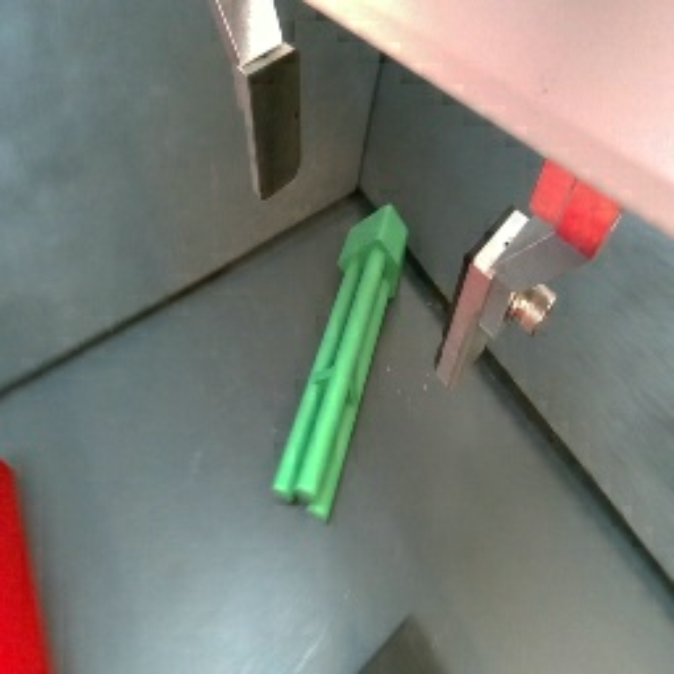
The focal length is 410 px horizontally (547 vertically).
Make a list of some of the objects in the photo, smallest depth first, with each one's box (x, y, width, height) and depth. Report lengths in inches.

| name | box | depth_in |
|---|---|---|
| red object | [532, 161, 89, 97] | 3.3 |
| green plastic object | [274, 205, 134, 316] | 10.2 |

